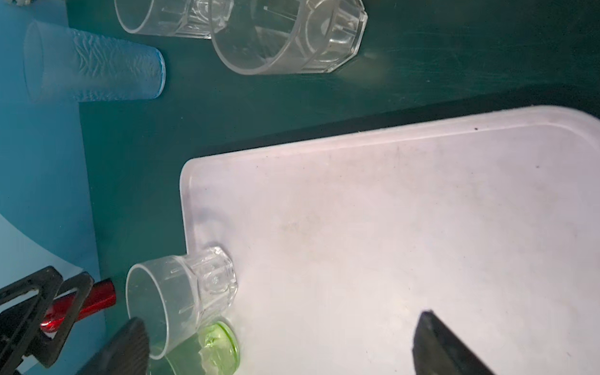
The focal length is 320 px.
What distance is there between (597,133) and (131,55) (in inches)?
16.53

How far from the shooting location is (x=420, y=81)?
21.8cm

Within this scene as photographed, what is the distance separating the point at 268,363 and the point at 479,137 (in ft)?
0.932

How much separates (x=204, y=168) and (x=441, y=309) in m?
0.267

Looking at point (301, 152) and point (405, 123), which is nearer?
point (405, 123)

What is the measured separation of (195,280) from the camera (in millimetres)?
322

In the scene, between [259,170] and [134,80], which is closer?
[259,170]

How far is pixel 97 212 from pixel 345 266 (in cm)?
55.5

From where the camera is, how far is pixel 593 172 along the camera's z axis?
17.6 cm

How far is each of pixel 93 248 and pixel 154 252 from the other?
0.268 metres

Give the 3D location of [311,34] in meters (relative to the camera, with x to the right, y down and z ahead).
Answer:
(0.006, -0.085, 0.183)

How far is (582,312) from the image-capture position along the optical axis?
191 mm

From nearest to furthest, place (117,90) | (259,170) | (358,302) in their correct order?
1. (358,302)
2. (259,170)
3. (117,90)

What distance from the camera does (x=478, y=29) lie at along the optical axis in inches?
7.62

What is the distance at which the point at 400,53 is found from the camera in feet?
0.729

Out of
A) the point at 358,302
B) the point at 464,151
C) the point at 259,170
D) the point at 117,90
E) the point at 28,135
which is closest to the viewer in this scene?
the point at 464,151

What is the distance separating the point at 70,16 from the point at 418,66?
2.319 ft

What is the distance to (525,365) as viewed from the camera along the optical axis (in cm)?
21.2

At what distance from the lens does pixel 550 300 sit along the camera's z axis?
0.198 metres

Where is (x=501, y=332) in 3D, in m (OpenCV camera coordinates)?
(0.119, 0.079, 0.216)

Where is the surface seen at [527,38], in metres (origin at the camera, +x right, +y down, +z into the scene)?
(0.125, -0.078, 0.182)

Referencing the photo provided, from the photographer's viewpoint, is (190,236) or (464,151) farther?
(190,236)

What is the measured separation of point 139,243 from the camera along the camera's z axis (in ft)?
1.682
